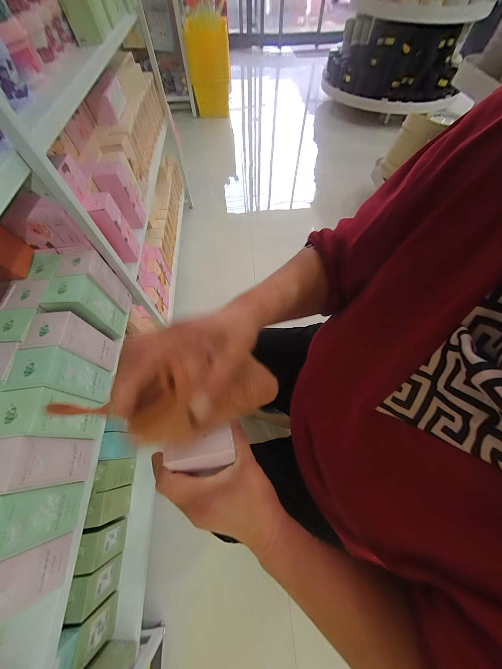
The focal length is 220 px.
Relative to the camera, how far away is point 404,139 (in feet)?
3.52

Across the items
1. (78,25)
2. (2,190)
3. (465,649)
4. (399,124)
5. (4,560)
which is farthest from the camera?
(399,124)

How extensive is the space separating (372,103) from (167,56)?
5.243 feet

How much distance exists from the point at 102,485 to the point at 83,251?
1.722 ft

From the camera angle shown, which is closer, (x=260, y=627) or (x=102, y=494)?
(x=102, y=494)

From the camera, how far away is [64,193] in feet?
1.18

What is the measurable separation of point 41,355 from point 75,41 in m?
0.77

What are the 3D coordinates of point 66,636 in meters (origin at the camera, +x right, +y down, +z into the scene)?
(-0.330, 0.538, 0.397)

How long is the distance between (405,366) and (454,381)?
0.03 meters

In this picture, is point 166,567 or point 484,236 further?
point 166,567

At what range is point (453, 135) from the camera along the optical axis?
173mm

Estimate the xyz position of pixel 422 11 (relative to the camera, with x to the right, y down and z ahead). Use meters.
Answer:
(1.131, -2.128, 1.467)

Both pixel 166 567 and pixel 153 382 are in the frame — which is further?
pixel 166 567

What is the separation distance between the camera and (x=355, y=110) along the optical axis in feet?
5.65

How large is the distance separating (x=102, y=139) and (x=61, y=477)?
0.83 m

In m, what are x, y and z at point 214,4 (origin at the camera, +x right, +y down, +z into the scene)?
(-0.266, -2.375, 1.603)

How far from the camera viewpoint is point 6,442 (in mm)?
282

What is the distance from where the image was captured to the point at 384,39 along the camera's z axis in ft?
5.15

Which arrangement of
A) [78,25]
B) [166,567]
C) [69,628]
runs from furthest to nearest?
[166,567]
[78,25]
[69,628]

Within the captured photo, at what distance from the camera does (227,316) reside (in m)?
0.21

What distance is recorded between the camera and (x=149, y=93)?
86.0 centimetres

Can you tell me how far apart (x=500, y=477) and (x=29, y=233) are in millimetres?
658

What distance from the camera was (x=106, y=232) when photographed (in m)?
0.51
